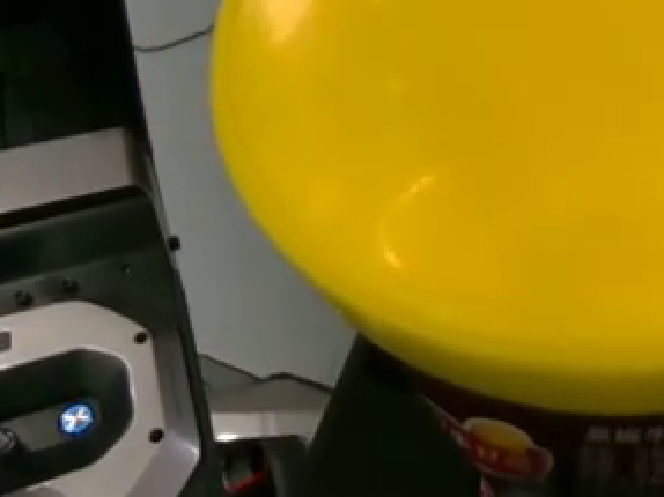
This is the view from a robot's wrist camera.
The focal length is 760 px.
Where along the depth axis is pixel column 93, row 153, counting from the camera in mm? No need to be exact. 505 mm
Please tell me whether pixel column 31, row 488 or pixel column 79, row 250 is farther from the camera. pixel column 79, row 250
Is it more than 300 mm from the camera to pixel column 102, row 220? yes
